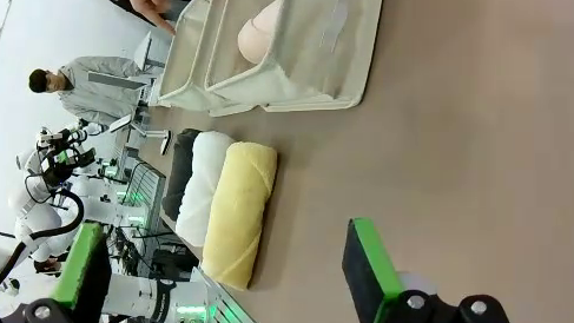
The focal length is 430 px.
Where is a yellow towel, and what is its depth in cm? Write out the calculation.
Pixel: (246, 183)
Opposite edges: (221, 282), (254, 143)
Size in the image = √((254 - 221)² + (282 - 143)²) = 143 px
Actual size ≈ 21.1 cm
Depth = focal length × actual size / size in the image = 430 × 21.1 / 143 = 63.4 cm
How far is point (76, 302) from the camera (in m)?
0.103
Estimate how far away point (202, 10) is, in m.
0.922
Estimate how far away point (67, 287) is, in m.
0.108
